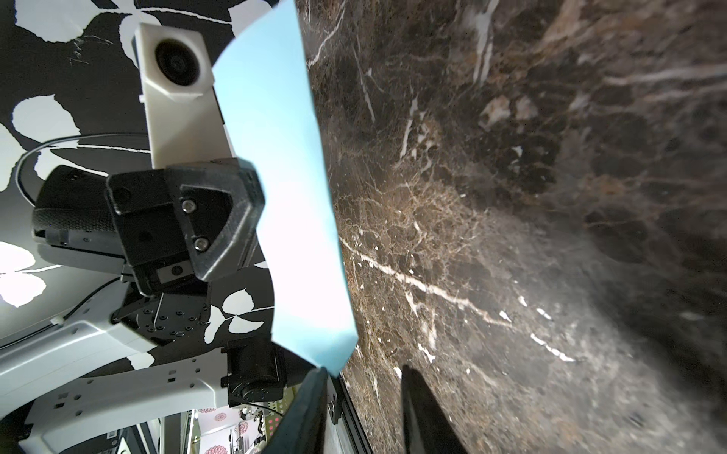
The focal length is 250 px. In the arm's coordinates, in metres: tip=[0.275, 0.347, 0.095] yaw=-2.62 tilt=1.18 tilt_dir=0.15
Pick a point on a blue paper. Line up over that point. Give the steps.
Blue paper: pixel (261, 71)
Going straight down, the gripper lands at: (510, 334)
Gap right in the image ≈ -0.014 m
Gap up in the image ≈ 0.100 m
Image right, in the arm's axes = (cos(yaw), sin(yaw)) = (cos(-2.62), sin(-2.62)) = (-0.867, -0.498)
Image up, in the arm's axes = (-sin(yaw), cos(yaw)) = (0.498, -0.867)
Move = gap right × image right + gap up × image up = -0.014 × (-0.867, -0.498) + 0.100 × (0.498, -0.867) = (0.062, -0.080) m
Target = tip + move = (0.275, 0.347) + (0.062, -0.080) = (0.337, 0.267) m
Distance to move = √(0.062² + (-0.080)²) = 0.101 m
Already lined up (within 0.02 m)? 0.101 ≥ 0.02, so no
